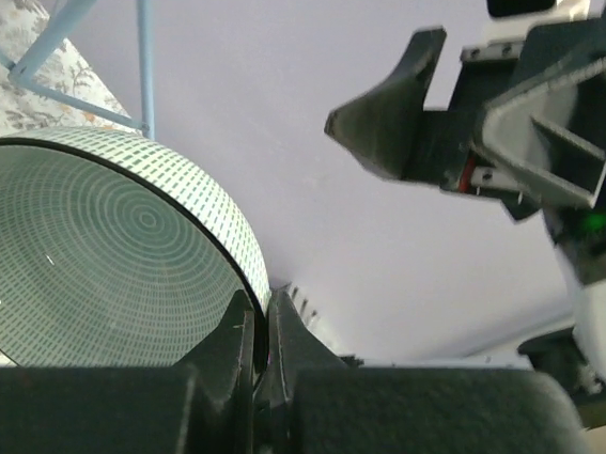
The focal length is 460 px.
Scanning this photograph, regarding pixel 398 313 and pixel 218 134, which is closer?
pixel 218 134

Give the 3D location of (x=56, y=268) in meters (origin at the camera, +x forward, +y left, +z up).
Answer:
(0.167, 0.093, -0.016)

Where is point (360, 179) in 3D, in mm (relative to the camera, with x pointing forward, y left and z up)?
(767, -94, 77)

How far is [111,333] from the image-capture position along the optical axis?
174mm

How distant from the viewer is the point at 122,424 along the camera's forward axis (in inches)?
1.20

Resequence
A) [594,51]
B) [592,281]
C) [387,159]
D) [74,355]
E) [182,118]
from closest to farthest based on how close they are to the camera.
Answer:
[74,355], [594,51], [387,159], [592,281], [182,118]

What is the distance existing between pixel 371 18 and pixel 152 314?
608mm

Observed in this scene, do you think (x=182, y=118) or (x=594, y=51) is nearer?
(x=594, y=51)

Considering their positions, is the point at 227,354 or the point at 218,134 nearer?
the point at 227,354

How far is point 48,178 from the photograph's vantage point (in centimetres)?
14.1

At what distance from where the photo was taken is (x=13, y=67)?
47.3cm

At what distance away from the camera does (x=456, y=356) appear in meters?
0.89

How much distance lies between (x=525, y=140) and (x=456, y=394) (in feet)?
0.64

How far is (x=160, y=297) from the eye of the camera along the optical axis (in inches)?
6.88

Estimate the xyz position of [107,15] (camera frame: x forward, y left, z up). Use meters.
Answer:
(0.712, 0.310, 0.336)

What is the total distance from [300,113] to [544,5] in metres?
0.48

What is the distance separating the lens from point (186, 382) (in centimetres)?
3.4

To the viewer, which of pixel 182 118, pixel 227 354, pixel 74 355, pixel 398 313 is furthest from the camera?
pixel 398 313

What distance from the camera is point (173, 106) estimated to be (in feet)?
2.49

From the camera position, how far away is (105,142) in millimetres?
111

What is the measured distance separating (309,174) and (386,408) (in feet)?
2.46

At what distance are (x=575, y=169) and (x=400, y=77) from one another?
109 millimetres

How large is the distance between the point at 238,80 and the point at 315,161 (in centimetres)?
17.9
